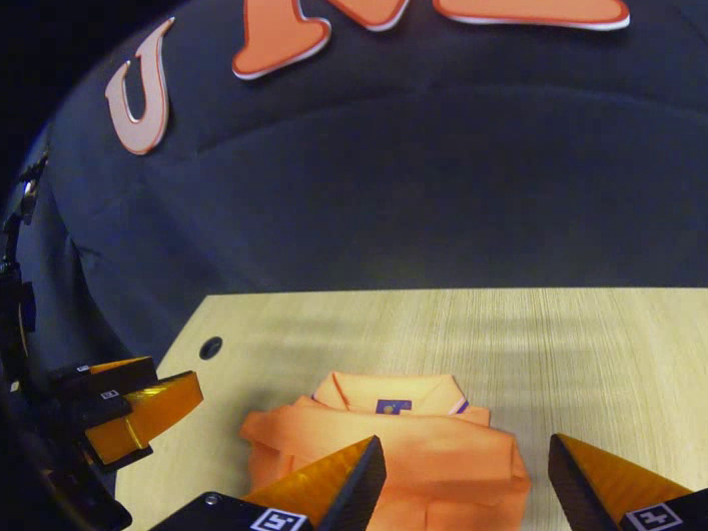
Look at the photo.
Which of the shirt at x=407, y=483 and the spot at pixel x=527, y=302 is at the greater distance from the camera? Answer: the spot at pixel x=527, y=302
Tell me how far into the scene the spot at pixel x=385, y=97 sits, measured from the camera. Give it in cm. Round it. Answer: roughly 27 cm
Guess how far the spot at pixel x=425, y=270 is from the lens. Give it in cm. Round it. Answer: roughly 43 cm
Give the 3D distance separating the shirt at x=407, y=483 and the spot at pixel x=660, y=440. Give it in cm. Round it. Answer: roughly 26 cm
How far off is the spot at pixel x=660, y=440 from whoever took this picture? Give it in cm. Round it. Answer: roughly 15 cm
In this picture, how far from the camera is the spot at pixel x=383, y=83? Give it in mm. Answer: roughly 260 mm
